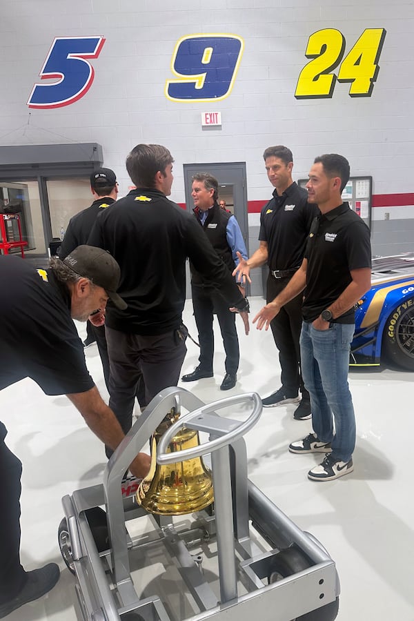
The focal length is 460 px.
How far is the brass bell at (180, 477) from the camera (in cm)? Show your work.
Endpoints: (174, 408), (174, 515)
Actual span ≈ 33.9 cm
Span in the image = 515 - 408 = 107 px
Distance from the camera = focal length · actual span / span in the image = 460 · 33.9 / 107 = 145.7 cm
